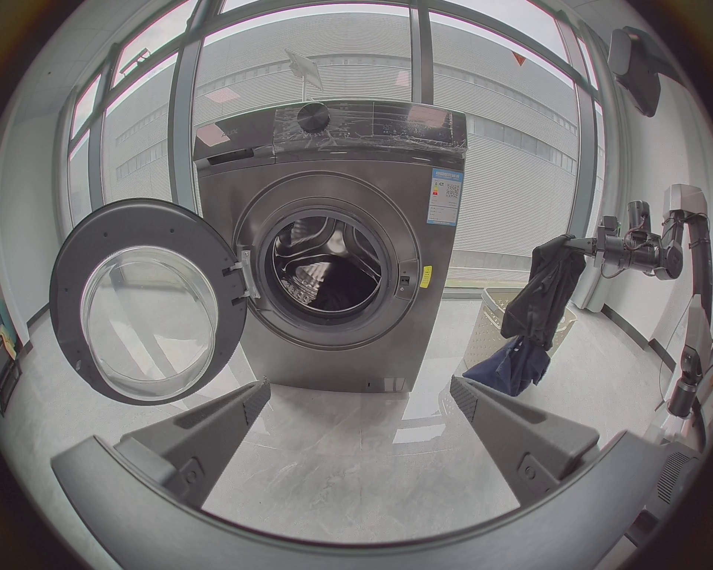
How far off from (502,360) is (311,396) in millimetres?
666

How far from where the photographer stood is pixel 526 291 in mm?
350

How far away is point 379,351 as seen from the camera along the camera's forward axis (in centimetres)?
54.1

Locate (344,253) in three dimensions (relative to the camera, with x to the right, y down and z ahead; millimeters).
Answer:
(-45, -111, 684)

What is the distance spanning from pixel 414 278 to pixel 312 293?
1.176 ft

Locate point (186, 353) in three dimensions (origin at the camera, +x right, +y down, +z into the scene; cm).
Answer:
(-37.6, 15.3, 32.5)

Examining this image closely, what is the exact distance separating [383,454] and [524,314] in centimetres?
54.9

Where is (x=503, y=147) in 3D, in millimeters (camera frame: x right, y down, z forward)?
(940, -875, 880)

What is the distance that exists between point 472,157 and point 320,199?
113.6cm

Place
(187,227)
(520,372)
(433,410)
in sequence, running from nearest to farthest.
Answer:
(187,227) → (520,372) → (433,410)

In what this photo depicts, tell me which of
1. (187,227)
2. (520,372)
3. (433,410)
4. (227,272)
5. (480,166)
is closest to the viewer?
(187,227)

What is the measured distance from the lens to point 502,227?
3.722ft

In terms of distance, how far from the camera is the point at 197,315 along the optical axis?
31.1 cm

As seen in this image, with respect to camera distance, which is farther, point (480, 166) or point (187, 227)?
point (480, 166)

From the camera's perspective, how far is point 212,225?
15.37 inches

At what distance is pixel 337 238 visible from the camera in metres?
0.661

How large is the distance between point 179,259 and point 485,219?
1.518 m

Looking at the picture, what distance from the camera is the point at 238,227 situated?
1.293 feet

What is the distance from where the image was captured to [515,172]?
94.8 centimetres

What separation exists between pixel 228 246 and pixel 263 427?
22.66 inches

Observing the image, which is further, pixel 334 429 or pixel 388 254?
pixel 334 429

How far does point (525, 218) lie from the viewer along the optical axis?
109.4 centimetres

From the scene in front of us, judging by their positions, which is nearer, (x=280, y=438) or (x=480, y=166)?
(x=280, y=438)
